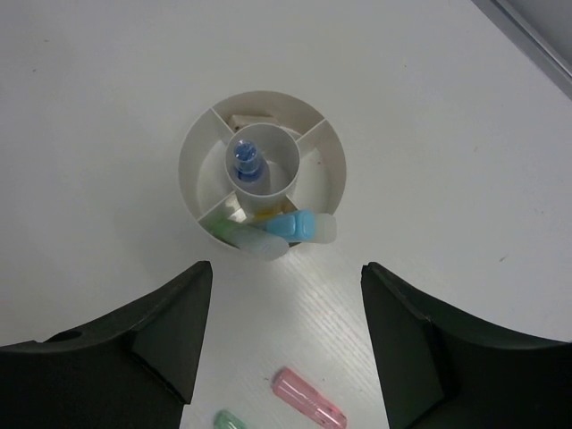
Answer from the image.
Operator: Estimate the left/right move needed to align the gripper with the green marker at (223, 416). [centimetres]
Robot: left 6.6 centimetres
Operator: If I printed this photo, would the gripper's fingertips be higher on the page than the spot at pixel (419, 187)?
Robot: no
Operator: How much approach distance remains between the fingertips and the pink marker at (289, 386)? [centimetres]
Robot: 2.4 centimetres
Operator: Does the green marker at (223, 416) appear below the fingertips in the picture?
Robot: yes
